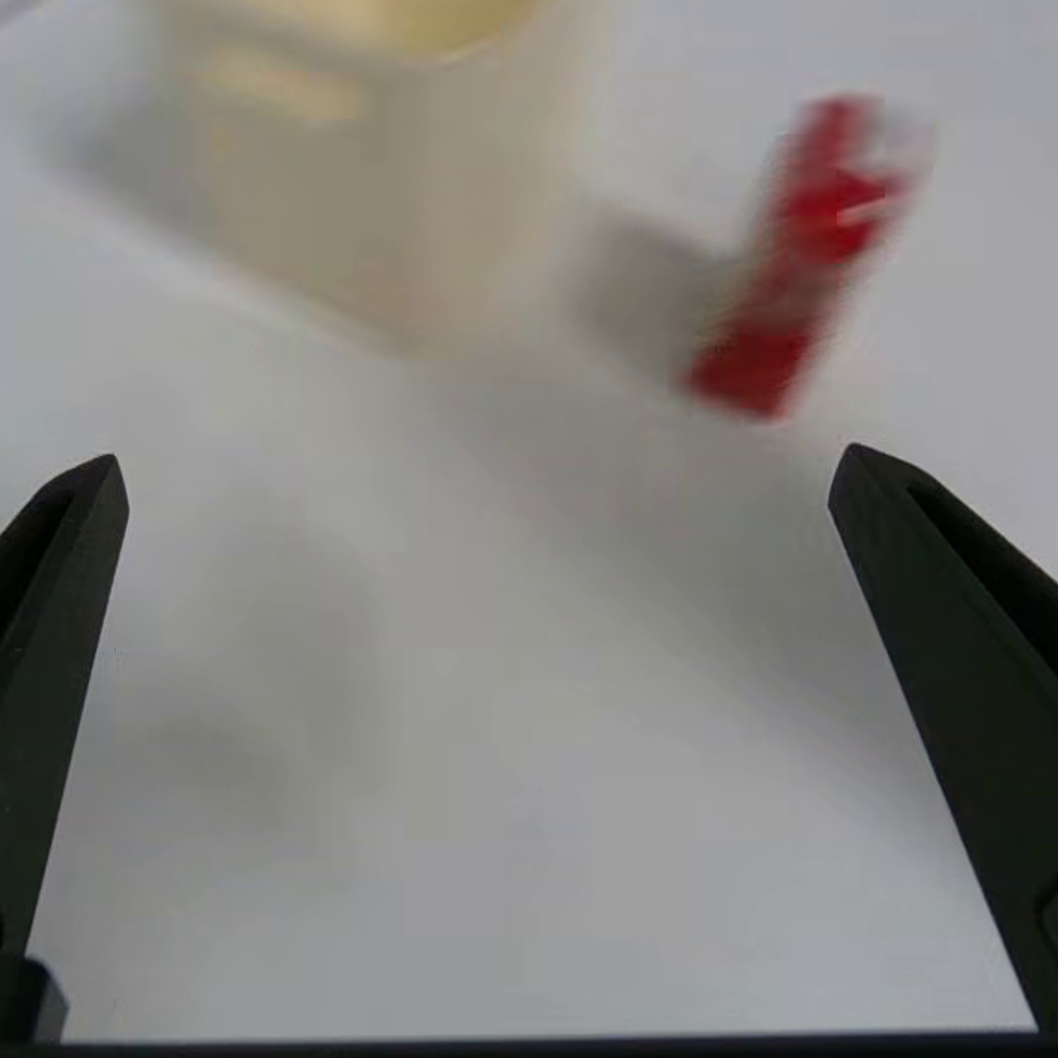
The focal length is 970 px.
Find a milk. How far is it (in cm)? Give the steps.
Location: (802, 253)
Edge pixels: (756, 234), (853, 282)
Size in the image = √((853 − 756)² + (282 − 234)²) = 108 px
Actual size ≈ 2.8 cm
Distance from the camera = focal length × actual size / size in the image = 970 × 2.8 / 108 = 25.1 cm
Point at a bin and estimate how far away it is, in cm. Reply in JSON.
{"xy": [358, 155], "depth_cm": 25.2}
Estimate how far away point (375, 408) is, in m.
0.322
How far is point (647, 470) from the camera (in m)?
0.309
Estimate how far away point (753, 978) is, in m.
0.246
